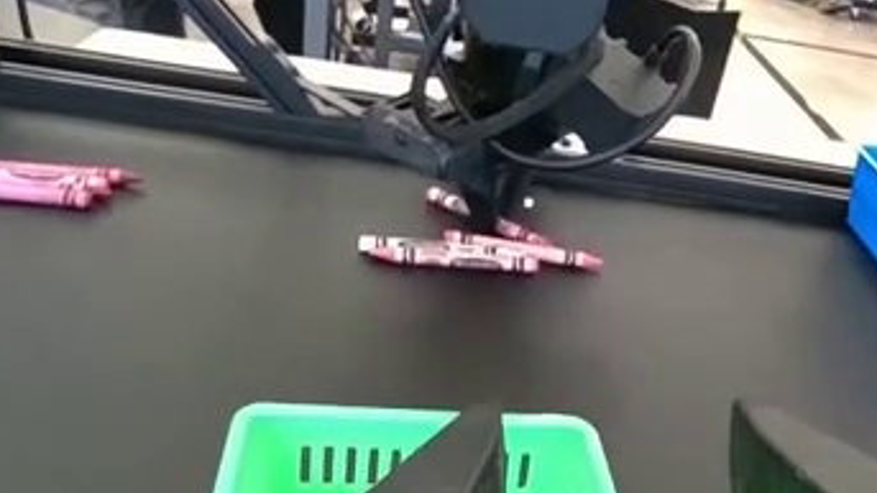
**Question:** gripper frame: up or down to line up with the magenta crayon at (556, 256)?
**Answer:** down

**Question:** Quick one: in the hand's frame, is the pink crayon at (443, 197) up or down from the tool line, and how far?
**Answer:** 59 millimeters down

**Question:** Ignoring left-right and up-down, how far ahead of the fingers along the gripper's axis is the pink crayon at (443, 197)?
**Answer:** 414 millimeters

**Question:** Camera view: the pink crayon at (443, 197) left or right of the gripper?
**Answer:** left

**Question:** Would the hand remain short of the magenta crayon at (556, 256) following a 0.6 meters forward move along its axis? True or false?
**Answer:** false

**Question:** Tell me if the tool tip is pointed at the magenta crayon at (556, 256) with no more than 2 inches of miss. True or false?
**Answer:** false

